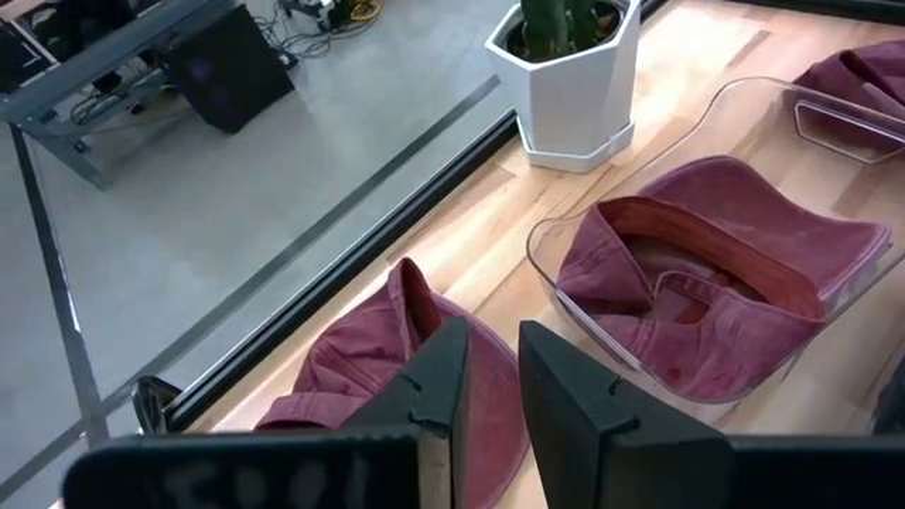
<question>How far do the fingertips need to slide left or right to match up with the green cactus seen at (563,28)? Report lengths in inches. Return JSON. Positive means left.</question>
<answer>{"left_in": -3.3}</answer>
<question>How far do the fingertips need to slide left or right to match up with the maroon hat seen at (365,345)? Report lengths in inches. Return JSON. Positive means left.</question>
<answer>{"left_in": 3.8}</answer>
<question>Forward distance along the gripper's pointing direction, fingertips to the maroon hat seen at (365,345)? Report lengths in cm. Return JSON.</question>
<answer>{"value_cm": 27.5}</answer>
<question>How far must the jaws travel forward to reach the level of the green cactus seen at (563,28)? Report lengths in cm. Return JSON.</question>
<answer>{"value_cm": 35.2}</answer>
